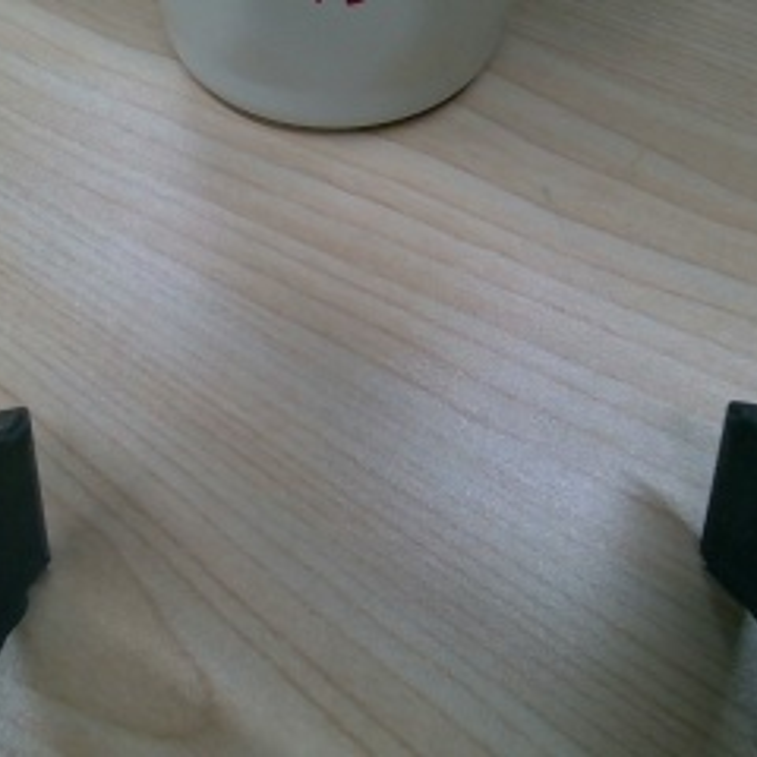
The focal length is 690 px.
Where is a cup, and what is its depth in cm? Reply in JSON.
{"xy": [326, 64], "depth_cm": 12.1}
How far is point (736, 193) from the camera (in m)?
0.127
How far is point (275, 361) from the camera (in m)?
0.111
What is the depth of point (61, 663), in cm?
9.0
